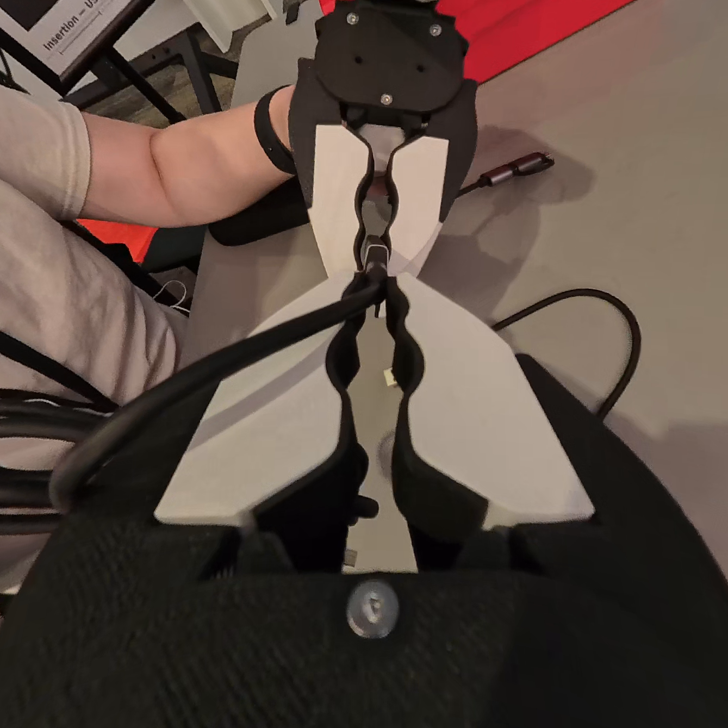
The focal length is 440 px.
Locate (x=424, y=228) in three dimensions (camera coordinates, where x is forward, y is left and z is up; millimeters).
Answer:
(204, -30, 69)

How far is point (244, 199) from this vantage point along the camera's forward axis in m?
0.408

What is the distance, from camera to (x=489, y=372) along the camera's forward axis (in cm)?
9.1

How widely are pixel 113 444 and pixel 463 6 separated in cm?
39.0

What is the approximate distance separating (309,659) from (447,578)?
0.058 ft

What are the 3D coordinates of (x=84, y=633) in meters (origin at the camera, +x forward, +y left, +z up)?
(0.058, 0.033, -0.030)

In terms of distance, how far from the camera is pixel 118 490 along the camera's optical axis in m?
0.073

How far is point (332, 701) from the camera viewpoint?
49 mm

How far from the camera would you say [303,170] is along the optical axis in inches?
7.84

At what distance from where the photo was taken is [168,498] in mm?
71

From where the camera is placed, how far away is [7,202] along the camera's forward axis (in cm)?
34.7

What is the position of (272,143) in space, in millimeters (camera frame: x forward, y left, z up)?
(309, 68, 169)

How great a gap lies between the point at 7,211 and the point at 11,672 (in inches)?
16.29

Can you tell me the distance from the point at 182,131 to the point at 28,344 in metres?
0.223

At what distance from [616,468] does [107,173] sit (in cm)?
46.4

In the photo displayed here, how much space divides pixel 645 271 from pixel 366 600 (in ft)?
0.936

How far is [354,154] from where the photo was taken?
0.198 metres

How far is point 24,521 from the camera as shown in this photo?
0.419ft
